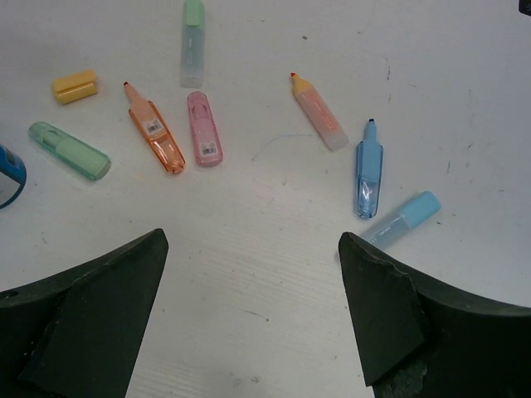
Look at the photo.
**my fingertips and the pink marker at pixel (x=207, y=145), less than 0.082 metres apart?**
no

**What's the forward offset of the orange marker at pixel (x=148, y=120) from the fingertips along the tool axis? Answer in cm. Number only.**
18.4

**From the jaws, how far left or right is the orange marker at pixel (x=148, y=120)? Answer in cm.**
left 11.2

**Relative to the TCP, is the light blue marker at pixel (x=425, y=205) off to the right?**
yes

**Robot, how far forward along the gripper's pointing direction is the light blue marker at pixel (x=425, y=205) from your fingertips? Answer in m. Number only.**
0.121

